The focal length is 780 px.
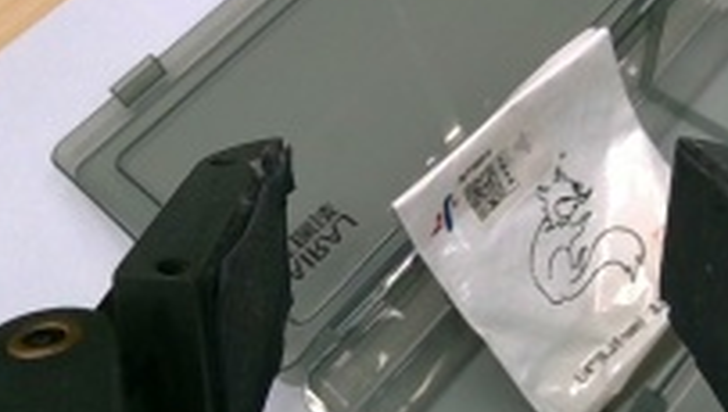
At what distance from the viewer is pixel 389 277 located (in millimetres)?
198

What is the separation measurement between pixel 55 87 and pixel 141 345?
0.24 metres

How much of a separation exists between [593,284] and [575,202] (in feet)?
0.07

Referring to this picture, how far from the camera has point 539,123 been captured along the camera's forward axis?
198 millimetres

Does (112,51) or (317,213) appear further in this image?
(112,51)

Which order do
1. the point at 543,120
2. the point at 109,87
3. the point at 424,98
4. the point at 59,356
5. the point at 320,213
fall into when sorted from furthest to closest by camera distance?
the point at 109,87
the point at 424,98
the point at 320,213
the point at 543,120
the point at 59,356

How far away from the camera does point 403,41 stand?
10.77 inches

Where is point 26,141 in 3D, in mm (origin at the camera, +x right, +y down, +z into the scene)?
(-120, -23, 287)

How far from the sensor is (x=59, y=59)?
0.30m

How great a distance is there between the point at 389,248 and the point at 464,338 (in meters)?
0.04

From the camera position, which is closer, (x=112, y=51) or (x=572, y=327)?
(x=572, y=327)

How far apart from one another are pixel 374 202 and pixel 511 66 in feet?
0.22

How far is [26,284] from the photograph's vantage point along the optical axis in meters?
0.26

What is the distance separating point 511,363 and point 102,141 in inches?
6.40

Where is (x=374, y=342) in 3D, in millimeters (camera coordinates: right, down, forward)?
(3, 38, 219)

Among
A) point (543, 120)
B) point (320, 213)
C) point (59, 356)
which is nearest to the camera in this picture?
point (59, 356)

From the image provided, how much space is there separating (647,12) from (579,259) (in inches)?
3.06

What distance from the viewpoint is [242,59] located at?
283 mm

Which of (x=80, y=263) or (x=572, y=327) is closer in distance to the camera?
(x=572, y=327)

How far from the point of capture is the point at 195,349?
0.253 feet

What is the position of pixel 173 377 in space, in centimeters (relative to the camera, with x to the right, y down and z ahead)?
(-1.9, 1.7, 7.8)

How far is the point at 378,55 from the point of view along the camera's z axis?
0.27 meters

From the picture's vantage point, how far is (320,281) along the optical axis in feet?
0.75
